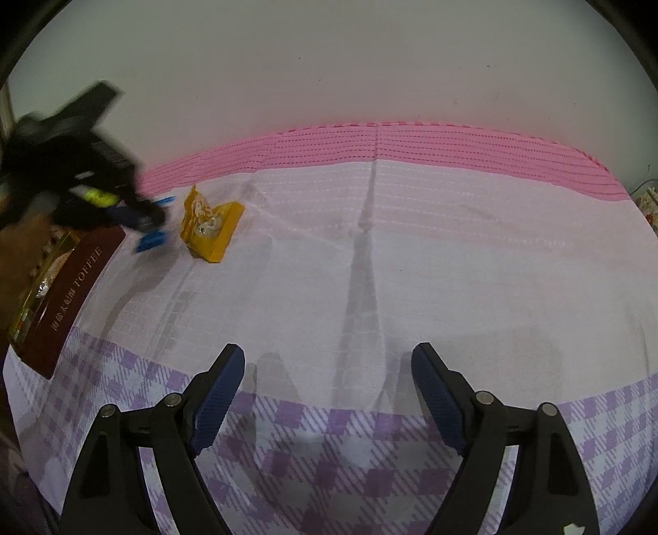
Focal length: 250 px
the surface at (502, 144) vs the surface at (125, 330) closest: the surface at (125, 330)
est. distance the surface at (125, 330) to the surface at (266, 421): 15 centimetres
estimated depth of the surface at (295, 434): 10 centimetres
